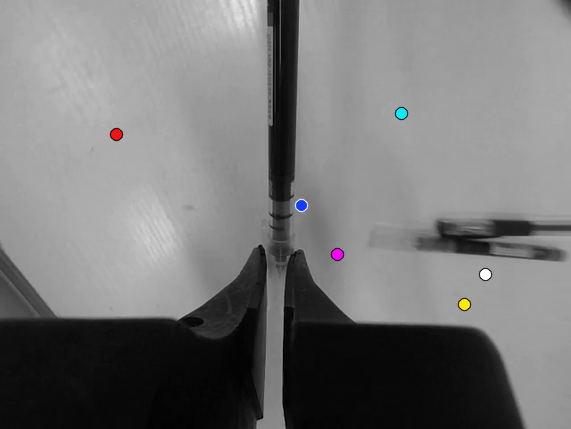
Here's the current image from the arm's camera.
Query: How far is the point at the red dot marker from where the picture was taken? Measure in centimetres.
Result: About 18.1 centimeters from the camera.
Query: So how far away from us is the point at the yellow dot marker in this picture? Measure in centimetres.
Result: 26.0 centimeters or so.
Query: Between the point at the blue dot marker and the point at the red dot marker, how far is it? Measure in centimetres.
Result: Somewhere around 10.8 centimeters.
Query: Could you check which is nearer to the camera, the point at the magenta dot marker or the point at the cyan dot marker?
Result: That would be the point at the cyan dot marker.
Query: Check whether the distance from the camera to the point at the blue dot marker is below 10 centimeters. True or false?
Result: False.
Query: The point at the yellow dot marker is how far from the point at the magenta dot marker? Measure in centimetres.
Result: Looks like 11.2 centimeters.
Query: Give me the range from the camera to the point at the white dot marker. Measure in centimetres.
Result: Somewhere near 25.1 centimeters.
